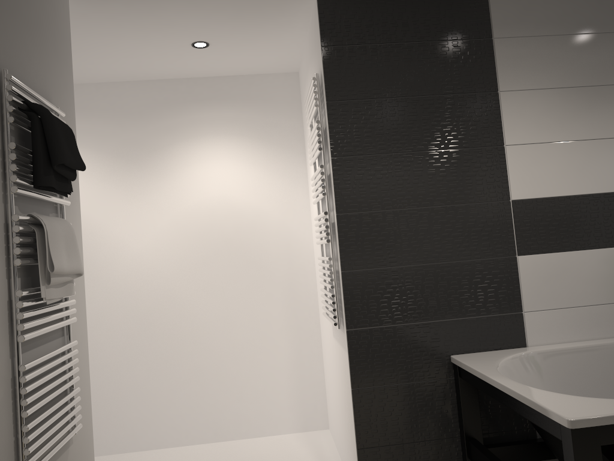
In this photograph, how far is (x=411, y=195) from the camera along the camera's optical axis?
2.63 metres

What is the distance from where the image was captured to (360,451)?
8.27 feet

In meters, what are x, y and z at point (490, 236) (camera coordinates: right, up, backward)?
(0.91, -0.12, -2.65)

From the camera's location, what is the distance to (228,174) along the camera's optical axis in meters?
3.75

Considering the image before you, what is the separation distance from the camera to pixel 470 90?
2.70m

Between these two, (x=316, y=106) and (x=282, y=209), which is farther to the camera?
(x=282, y=209)

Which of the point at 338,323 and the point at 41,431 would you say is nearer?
the point at 41,431

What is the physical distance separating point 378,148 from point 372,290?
0.70 metres

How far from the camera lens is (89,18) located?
2.76m

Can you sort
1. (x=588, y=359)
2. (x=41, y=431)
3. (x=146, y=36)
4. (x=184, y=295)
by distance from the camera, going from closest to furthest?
(x=41, y=431)
(x=588, y=359)
(x=146, y=36)
(x=184, y=295)

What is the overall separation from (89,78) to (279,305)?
2031 millimetres

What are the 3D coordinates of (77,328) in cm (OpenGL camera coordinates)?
(-96, -48, -222)

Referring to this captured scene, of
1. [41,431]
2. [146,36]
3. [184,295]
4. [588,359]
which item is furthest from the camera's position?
[184,295]

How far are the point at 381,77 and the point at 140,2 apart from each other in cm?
125

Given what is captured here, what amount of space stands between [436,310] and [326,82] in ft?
4.09

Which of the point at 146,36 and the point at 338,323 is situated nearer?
the point at 338,323

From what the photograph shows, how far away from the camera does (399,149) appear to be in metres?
2.65

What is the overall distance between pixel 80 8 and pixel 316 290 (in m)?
2.25

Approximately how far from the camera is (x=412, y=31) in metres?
2.70

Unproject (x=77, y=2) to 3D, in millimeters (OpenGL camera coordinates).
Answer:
(-1112, 1019, -2577)

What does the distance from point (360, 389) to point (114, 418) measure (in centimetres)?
193

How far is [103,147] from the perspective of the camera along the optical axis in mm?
3692

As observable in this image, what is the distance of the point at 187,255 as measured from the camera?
12.1 ft
